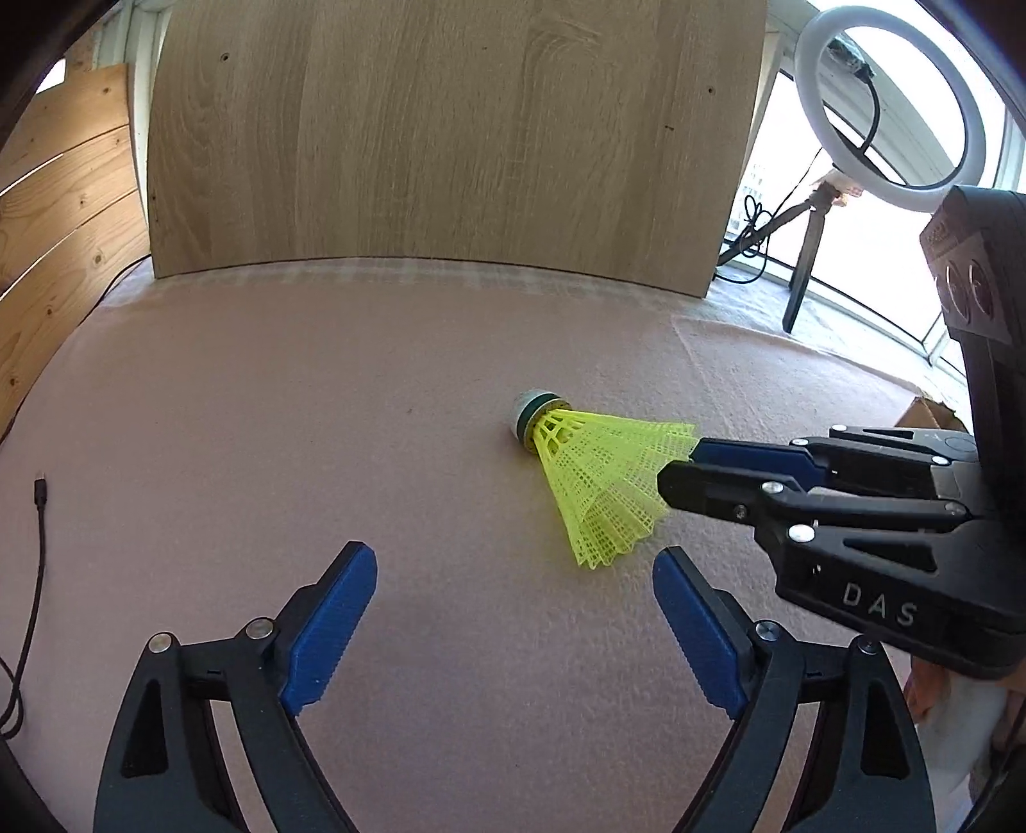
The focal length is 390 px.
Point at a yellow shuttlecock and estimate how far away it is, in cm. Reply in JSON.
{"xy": [600, 464], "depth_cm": 14.3}
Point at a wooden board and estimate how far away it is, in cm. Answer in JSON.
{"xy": [557, 134], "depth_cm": 23.6}
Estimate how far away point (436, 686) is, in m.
0.108
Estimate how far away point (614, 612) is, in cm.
13.4
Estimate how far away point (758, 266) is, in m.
0.448
